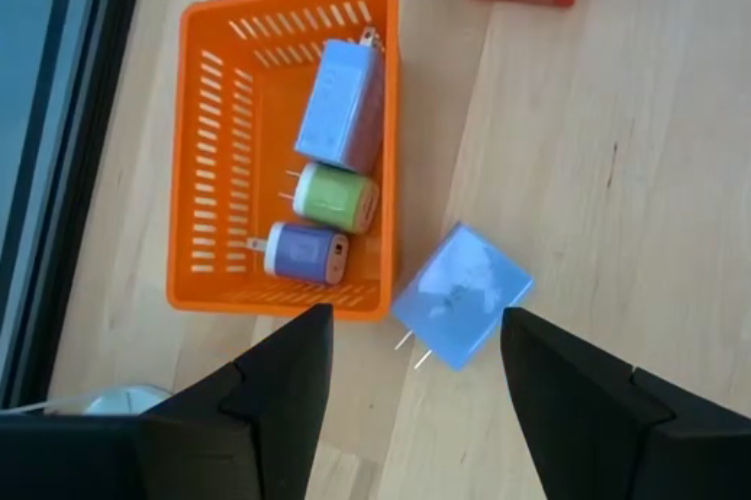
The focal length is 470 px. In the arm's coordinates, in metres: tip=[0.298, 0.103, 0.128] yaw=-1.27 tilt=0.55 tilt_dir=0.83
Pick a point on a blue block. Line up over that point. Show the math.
Blue block: at (470, 283)
Going straight down, the gripper lands at: (468, 312)
Offset right in the picture ~ 0.001 m
Offset up in the picture ~ 0.013 m
Picture right, in the arm's axes = (cos(yaw), sin(yaw)) = (cos(-1.27), sin(-1.27)) = (0.296, -0.955)
Picture up, in the arm's axes = (-sin(yaw), cos(yaw)) = (0.955, 0.296)
Move = offset right * picture right + offset up * picture up = 0.001 * (0.296, -0.955) + 0.013 * (0.955, 0.296) = (0.013, 0.003) m
Target = tip + move = (0.298, 0.103) + (0.013, 0.003) = (0.311, 0.106) m
Length of the move = sqrt(0.013**2 + 0.003**2) = 0.013 m
Lined up to begin with (within 0.02 m)? 0.013 < 0.02, so yes
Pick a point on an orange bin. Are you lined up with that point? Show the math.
Orange bin: at (254, 35)
Going straight down, the gripper lands at: (468, 312)
Offset right in the picture ~ -0.106 m
Offset up in the picture ~ 0.147 m
Picture right, in the arm's axes = (cos(yaw), sin(yaw)) = (cos(-1.27), sin(-1.27)) = (0.296, -0.955)
Picture up, in the arm's axes = (-sin(yaw), cos(yaw)) = (0.955, 0.296)
Move = offset right * picture right + offset up * picture up = -0.106 * (0.296, -0.955) + 0.147 * (0.955, 0.296) = (0.109, 0.145) m
Target = tip + move = (0.298, 0.103) + (0.109, 0.145) = (0.407, 0.248) m
Length of the move = sqrt(0.109**2 + 0.145**2) = 0.181 m
Lined up (within 0.02 m)? 0.181 >= 0.02, so no
